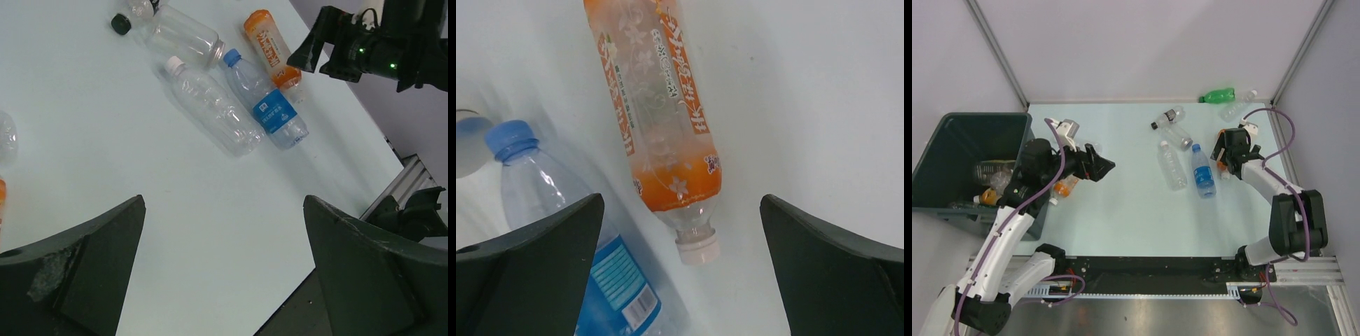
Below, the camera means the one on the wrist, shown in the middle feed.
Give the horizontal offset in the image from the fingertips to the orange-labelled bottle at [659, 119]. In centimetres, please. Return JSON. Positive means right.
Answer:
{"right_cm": -1.4}
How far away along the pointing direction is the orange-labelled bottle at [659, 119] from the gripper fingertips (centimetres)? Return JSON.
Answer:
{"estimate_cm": 5.3}
